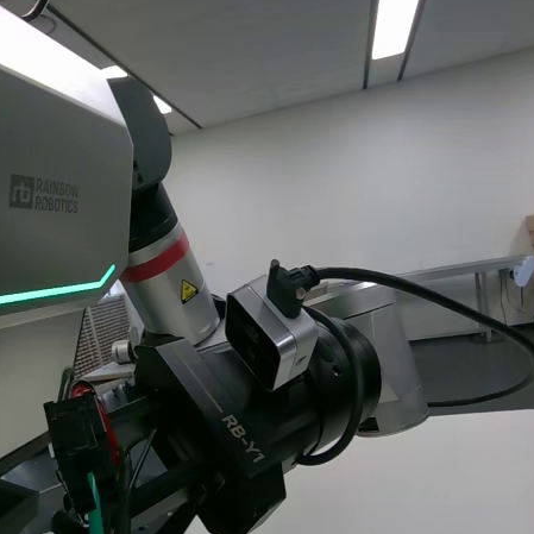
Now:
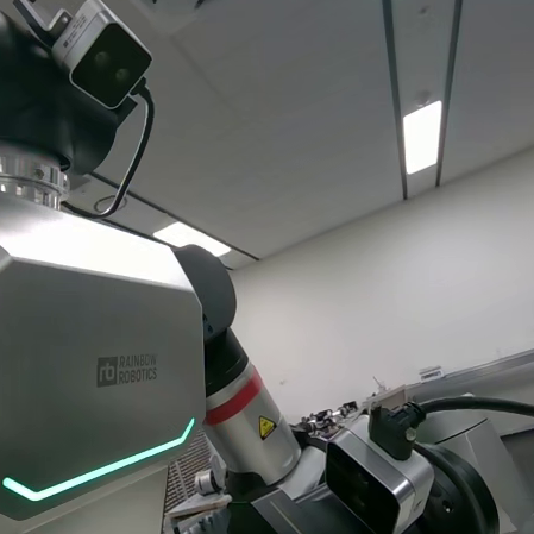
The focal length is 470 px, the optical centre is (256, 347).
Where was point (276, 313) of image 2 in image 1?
[213, 190]
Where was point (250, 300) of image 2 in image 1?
[188, 170]
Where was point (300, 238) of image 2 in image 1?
[249, 111]
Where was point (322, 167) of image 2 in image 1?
[285, 30]
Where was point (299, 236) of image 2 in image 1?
[248, 108]
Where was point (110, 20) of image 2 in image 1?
out of view
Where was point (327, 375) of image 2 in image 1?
[256, 262]
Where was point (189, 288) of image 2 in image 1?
[121, 122]
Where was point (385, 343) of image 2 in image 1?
[318, 238]
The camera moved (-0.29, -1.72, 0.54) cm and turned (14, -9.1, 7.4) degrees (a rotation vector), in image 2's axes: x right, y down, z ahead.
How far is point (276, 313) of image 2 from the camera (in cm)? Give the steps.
In image 1: (213, 190)
Lens distortion: small
Corrected for the turn = (213, 190) rotated by (-14, 9.1, -7.4) degrees = (277, 312)
Disparity in x = 277 - 276 = 1 px, too small to triangulate
Depth by eye ≈ 590.9 cm
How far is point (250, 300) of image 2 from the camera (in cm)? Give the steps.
In image 1: (188, 170)
Lens distortion: small
Corrected for the turn = (188, 170) rotated by (-14, 9.1, -7.4) degrees = (251, 298)
Disparity in y = 298 - 300 = -2 px, too small to triangulate
Depth by eye ≈ 608.9 cm
